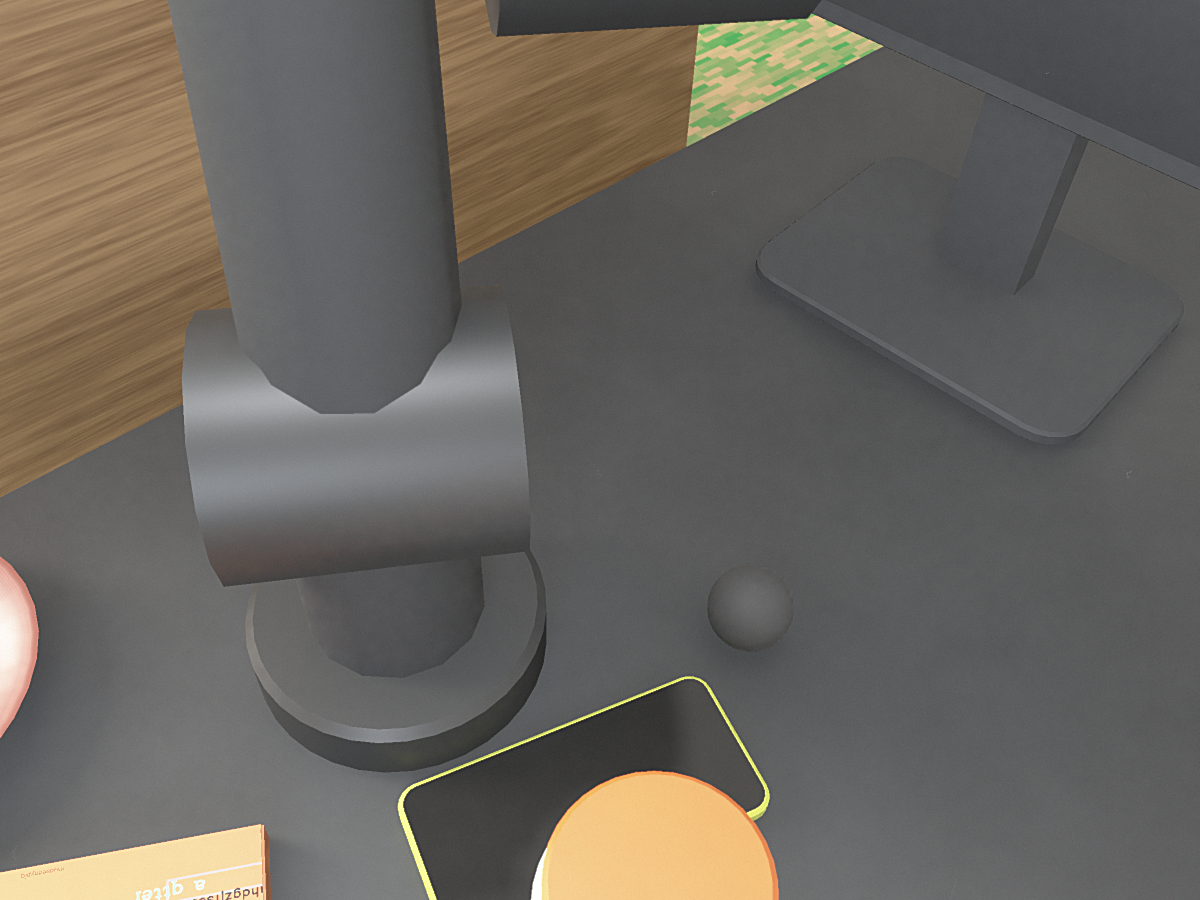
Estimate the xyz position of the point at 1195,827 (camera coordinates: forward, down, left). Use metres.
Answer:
(0.500, 0.161, -0.253)

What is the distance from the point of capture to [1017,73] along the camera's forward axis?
614 mm

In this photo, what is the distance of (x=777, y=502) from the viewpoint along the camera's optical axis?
0.61 m

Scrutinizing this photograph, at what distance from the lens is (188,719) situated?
20.40 inches

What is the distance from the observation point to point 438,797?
49.0cm

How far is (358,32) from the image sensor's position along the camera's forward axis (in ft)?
1.07

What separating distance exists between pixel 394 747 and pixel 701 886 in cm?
18.4

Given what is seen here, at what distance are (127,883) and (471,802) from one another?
0.14 meters

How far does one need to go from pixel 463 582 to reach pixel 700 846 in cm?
16.6

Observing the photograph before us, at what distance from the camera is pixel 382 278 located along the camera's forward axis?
0.37 meters

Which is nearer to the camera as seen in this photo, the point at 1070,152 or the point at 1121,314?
the point at 1070,152

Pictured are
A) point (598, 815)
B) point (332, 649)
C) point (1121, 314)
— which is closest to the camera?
point (598, 815)

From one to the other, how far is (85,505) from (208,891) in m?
0.23

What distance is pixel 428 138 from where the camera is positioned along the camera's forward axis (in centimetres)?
35.9

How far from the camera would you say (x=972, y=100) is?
2.828 ft

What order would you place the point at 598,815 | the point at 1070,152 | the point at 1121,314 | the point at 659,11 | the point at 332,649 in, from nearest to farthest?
the point at 598,815
the point at 659,11
the point at 332,649
the point at 1070,152
the point at 1121,314

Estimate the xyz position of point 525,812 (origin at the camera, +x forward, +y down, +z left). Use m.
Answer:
(0.487, 0.150, 0.031)

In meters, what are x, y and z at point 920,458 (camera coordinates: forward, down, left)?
(0.632, 0.005, -0.172)

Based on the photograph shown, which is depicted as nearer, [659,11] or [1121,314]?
[659,11]

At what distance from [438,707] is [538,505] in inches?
5.67

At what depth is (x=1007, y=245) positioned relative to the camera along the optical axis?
689mm

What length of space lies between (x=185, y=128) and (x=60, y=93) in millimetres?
93
